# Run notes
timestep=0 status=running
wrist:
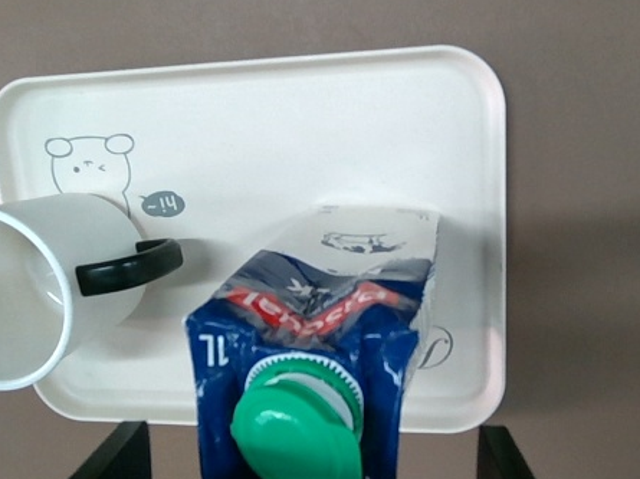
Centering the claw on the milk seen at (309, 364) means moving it 0.1 cm to the left and 3.0 cm up.
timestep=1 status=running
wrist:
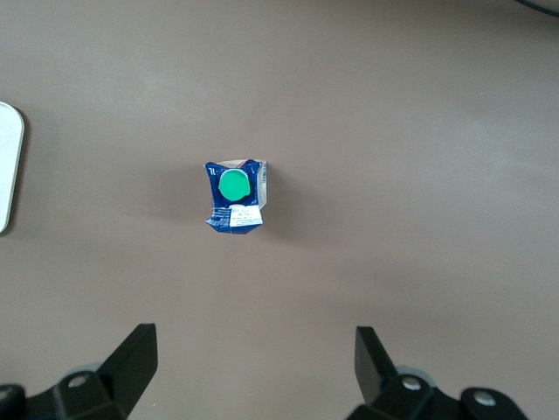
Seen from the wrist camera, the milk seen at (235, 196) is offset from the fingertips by 3.7 cm to the left.
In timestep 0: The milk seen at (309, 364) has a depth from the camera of 13.9 cm.
